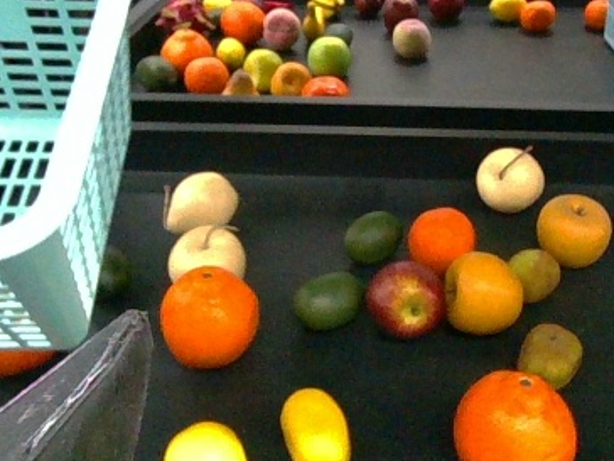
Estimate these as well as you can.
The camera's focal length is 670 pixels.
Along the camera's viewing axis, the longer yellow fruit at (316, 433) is 57.5 centimeters out.
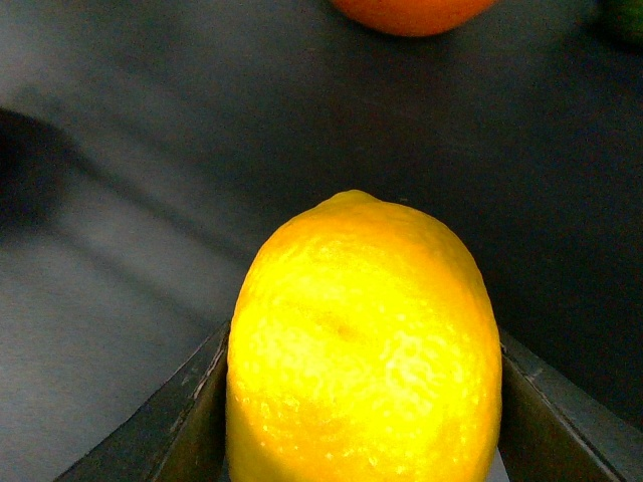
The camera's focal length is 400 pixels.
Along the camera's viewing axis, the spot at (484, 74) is 19.9 centimeters out.
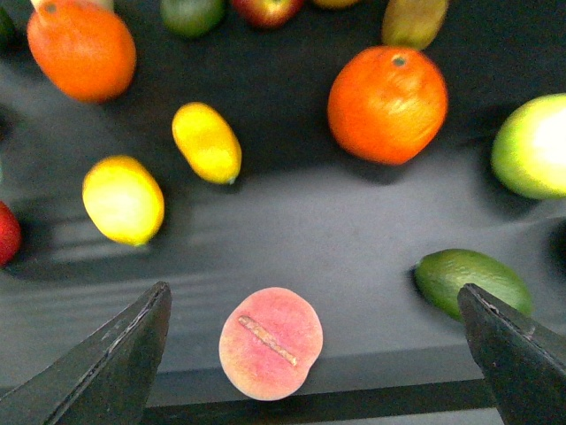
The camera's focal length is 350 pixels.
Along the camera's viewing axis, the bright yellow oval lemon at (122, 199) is 28.4 centimeters out.
